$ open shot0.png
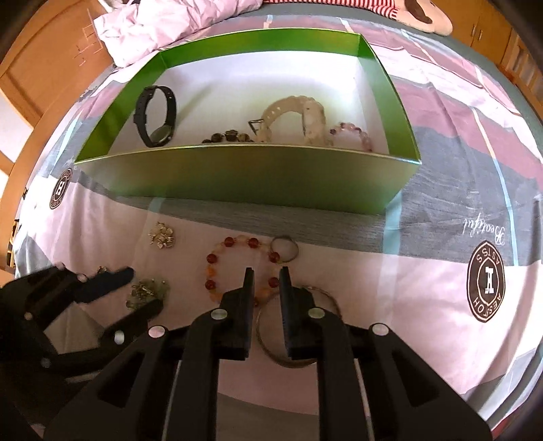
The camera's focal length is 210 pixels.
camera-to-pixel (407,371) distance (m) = 0.044
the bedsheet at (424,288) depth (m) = 0.126
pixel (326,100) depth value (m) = 0.204
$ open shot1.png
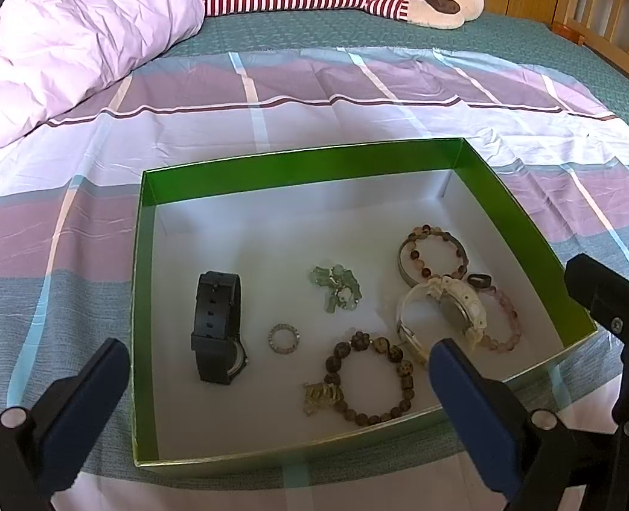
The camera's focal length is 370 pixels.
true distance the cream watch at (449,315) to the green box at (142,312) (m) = 0.210
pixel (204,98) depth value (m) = 0.467
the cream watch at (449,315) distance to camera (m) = 0.262
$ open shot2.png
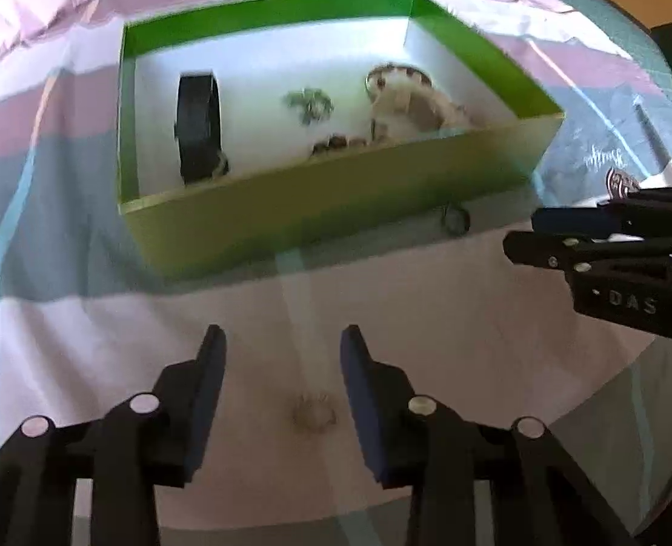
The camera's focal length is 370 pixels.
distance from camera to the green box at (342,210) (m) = 0.198
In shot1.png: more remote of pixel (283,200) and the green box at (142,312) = pixel (283,200)
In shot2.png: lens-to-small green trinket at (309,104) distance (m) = 0.271
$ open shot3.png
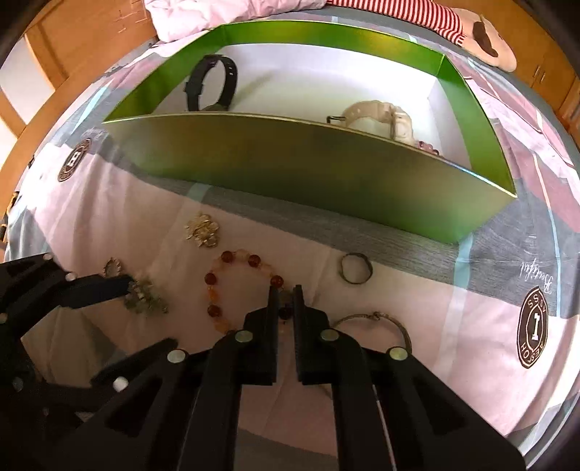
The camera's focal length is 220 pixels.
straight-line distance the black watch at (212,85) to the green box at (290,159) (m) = 0.207
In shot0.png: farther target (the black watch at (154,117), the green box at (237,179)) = black watch
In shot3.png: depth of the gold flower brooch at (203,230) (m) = 0.146
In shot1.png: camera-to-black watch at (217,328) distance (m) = 0.199
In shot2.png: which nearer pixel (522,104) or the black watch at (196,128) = black watch at (196,128)
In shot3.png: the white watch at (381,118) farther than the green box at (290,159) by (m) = 0.043
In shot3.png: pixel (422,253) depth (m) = 0.134
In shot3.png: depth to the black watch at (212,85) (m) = 0.221
